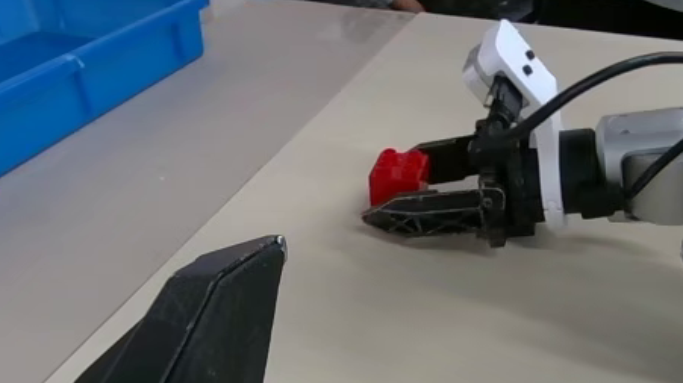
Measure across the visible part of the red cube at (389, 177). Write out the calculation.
Physical size ≈ 3.4 cm
Endpoints: (368, 177), (426, 177)
Size in pixels = 426 - 368 = 58 px
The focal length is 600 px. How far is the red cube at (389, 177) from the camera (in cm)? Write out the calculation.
Distance from the camera = focal length * physical size / size in pixels = 600 * 3.4 / 58 = 35.2 cm
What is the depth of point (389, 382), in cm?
27.7
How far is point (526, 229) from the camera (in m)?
0.338
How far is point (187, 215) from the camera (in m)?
0.385
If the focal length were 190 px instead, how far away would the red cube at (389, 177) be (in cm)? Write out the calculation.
Distance from the camera = focal length * physical size / size in pixels = 190 * 3.4 / 58 = 11.1 cm
